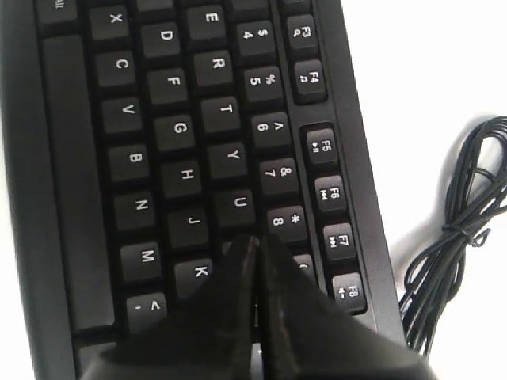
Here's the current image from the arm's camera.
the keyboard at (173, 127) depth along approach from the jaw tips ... 4.9 centimetres
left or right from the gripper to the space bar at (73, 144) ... Left
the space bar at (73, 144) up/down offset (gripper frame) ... Up: 3.1 centimetres
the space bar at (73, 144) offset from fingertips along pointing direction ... 4.5 centimetres
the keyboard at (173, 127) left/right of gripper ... Left
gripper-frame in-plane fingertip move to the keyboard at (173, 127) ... Left: 3.2 centimetres, up: 3.7 centimetres
